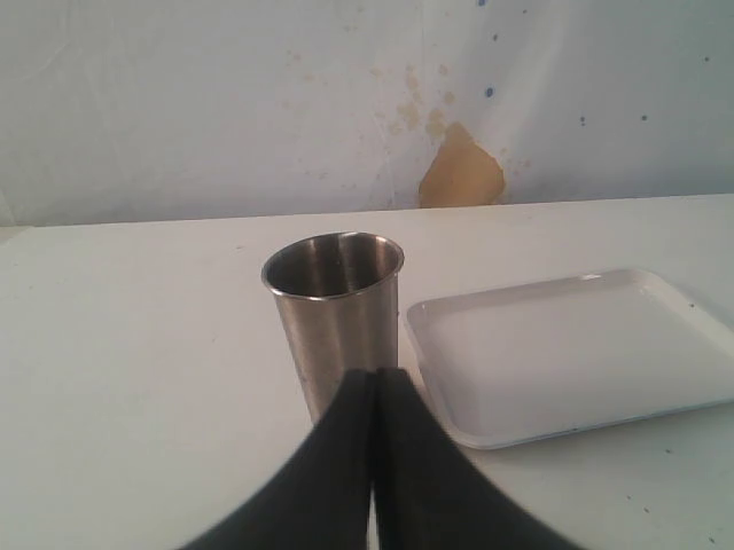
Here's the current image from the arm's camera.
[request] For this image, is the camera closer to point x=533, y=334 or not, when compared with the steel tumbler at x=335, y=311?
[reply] no
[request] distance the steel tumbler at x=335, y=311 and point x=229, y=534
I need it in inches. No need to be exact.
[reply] approximately 10 in
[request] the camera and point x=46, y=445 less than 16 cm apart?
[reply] no
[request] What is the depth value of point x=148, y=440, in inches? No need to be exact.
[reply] approximately 15 in
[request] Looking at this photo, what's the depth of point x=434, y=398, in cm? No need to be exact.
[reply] approximately 38 cm
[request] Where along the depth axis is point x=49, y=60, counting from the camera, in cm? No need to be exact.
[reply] approximately 66 cm
